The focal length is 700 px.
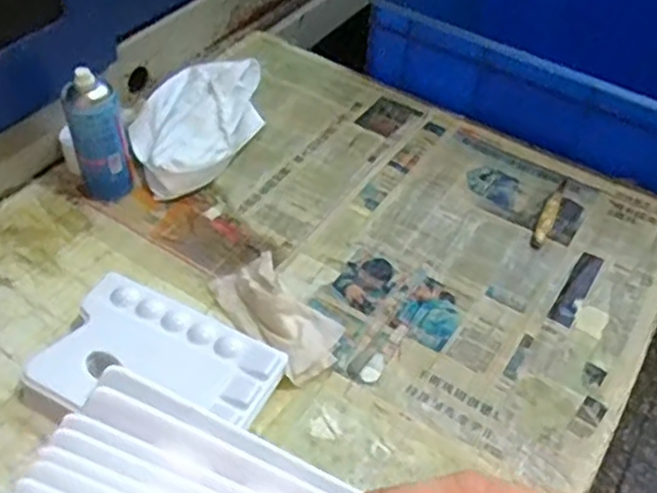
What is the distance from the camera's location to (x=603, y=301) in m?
0.864

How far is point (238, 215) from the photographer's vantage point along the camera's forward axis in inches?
36.97

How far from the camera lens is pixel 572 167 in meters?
1.034

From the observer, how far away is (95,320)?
0.760m

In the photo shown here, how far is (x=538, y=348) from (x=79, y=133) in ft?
2.000

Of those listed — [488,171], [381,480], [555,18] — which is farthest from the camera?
[555,18]

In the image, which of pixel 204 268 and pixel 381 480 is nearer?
pixel 381 480

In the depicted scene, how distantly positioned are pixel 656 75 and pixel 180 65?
0.985 metres

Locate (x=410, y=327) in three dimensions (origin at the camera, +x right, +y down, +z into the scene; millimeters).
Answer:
(96, 95, 823)

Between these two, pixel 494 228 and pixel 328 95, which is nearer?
pixel 494 228

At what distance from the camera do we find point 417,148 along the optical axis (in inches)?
41.23

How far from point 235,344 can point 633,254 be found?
0.532m

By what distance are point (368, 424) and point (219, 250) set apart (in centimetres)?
29.7

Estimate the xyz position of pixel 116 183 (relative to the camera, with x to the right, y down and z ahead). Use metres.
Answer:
(-0.278, -0.083, 0.917)

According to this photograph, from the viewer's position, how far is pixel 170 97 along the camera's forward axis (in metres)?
1.071

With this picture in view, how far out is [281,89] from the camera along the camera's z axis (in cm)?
114.3

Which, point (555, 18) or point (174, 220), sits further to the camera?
point (555, 18)

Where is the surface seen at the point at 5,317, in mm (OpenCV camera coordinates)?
(-370, 82, 800)

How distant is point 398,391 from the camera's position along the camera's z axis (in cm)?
76.7

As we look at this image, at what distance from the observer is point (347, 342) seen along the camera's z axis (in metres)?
0.806

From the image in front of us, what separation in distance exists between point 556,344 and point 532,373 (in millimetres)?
55

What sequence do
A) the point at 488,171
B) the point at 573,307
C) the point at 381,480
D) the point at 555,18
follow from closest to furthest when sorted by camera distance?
1. the point at 381,480
2. the point at 573,307
3. the point at 488,171
4. the point at 555,18

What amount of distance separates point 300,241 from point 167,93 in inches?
13.99
